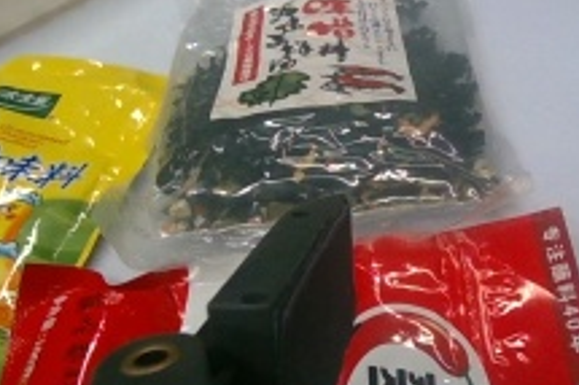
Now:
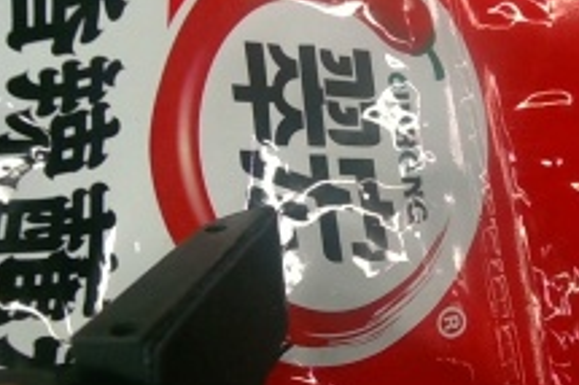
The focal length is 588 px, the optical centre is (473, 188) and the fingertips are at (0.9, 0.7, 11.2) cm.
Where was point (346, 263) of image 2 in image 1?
out of view
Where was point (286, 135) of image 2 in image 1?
out of view
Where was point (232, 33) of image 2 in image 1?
[363, 359]
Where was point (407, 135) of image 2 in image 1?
out of view
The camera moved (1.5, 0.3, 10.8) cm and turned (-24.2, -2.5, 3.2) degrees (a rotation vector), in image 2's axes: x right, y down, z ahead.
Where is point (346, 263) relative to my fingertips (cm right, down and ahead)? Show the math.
Match in image 1: out of view, so can't triangulate
Depth by eye ≈ 11.0 cm
Right of the camera = (x - centre x) × depth / focal length = (346 - 473) × 11.0 / 588 = -2.4 cm
Down from the camera = (y - centre y) × depth / focal length = (263 - 188) × 11.0 / 588 = 1.4 cm
Offset = (right, down, depth) - fingertips = (-2.4, 1.4, 11.0) - (0.9, 0.7, 11.2) = (-3.3, 0.7, -0.2) cm
If I closed now, would that point be between the fingertips? maybe
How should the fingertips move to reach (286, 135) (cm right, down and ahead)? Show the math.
Match in image 1: out of view, so can't triangulate
Depth by eye ≈ 11.8 cm
Right of the camera = (x - centre x) × depth / focal length = (286 - 473) × 11.8 / 588 = -3.8 cm
Down from the camera = (y - centre y) × depth / focal length = (135 - 188) × 11.8 / 588 = -1.1 cm
Offset = (right, down, depth) - fingertips = (-3.8, -1.1, 11.8) - (0.9, 0.7, 11.2) = (-4.7, -1.8, 0.6) cm
If I closed now, would that point be between the fingertips? maybe
